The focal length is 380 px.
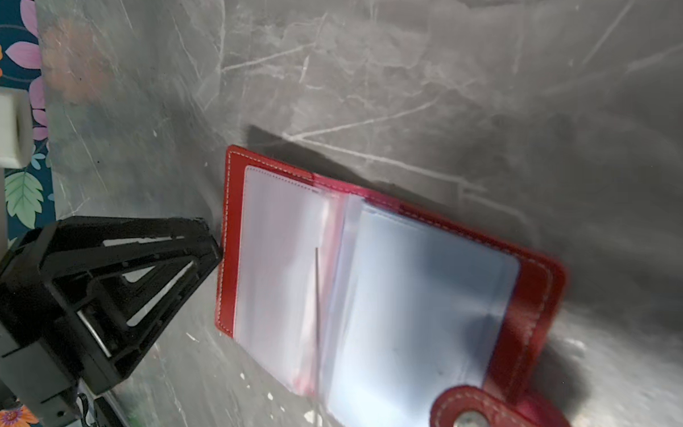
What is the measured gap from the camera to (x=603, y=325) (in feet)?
0.38

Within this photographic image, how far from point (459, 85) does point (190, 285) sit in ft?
0.51

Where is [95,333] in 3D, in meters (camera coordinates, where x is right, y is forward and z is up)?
(-0.113, 0.162, -0.051)

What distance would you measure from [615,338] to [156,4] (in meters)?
0.29

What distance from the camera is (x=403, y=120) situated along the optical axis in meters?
0.15

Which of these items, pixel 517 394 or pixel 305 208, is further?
pixel 305 208

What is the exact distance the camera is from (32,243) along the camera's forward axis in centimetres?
16.9

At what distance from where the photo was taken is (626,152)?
0.11 metres

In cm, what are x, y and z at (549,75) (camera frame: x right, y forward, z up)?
(5.8, 11.9, 3.6)

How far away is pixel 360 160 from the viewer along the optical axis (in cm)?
16.1

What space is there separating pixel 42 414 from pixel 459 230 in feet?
0.64

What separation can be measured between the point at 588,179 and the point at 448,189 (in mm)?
40

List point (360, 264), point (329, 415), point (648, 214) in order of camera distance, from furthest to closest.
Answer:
1. point (329, 415)
2. point (360, 264)
3. point (648, 214)

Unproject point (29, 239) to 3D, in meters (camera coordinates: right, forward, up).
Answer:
(-0.154, 0.173, -0.012)

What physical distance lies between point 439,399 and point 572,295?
4.9 cm

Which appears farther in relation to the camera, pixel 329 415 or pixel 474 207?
pixel 329 415

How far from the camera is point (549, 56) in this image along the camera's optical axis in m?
0.12

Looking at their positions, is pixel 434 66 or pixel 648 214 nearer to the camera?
pixel 648 214

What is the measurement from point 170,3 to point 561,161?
9.32 inches

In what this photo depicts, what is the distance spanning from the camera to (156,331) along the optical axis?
0.623 feet

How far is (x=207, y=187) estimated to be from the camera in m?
0.24

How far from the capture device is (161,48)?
25.3 centimetres

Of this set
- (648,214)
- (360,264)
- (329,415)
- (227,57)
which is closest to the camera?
(648,214)
